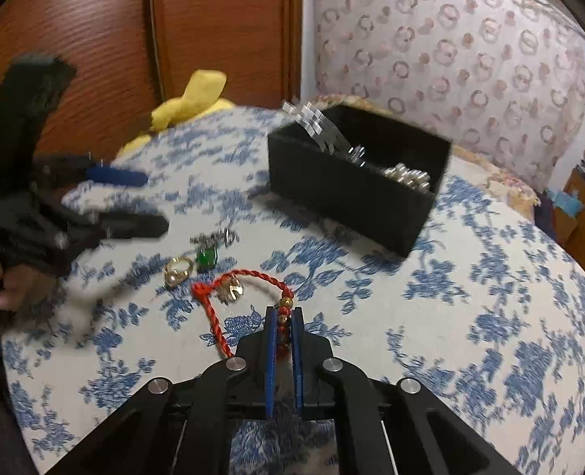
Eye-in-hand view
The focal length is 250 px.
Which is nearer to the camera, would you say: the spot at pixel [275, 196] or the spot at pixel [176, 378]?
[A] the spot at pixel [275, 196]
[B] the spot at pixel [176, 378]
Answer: B
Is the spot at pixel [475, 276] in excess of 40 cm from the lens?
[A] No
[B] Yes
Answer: A
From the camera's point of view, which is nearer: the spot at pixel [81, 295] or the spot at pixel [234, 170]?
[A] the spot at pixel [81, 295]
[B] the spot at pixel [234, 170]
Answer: A
